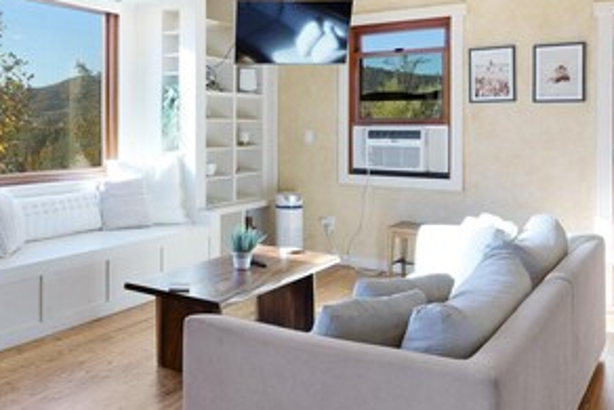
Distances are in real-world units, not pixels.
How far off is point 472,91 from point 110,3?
2.85 meters

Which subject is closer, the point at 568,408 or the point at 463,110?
the point at 568,408

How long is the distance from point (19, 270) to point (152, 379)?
3.24 feet

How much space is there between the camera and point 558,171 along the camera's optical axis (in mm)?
5181

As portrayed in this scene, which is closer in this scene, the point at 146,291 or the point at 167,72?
the point at 146,291

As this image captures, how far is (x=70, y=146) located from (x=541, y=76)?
3433mm

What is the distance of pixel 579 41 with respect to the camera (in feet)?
16.4

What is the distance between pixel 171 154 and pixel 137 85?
68 cm

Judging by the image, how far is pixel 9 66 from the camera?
4286 mm

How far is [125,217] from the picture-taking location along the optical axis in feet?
15.7

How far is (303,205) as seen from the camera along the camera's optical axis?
609cm

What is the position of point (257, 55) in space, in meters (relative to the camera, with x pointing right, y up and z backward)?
(-0.38, 1.13, -5.08)

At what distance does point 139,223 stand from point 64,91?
3.74ft

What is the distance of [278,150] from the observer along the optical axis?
6240mm

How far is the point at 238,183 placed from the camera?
606 cm

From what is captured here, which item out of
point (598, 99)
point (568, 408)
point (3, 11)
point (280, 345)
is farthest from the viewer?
point (598, 99)

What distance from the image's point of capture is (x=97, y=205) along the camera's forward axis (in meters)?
4.75

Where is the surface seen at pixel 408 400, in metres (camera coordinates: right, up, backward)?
(0.24, -0.49, -1.89)

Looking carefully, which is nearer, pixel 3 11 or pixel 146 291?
pixel 146 291

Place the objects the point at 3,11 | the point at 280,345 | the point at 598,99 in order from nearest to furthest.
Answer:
the point at 280,345, the point at 3,11, the point at 598,99

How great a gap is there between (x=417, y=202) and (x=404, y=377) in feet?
12.8

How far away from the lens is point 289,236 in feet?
19.3

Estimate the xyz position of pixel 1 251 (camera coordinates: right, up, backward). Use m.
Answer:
(-1.77, -0.28, -3.73)
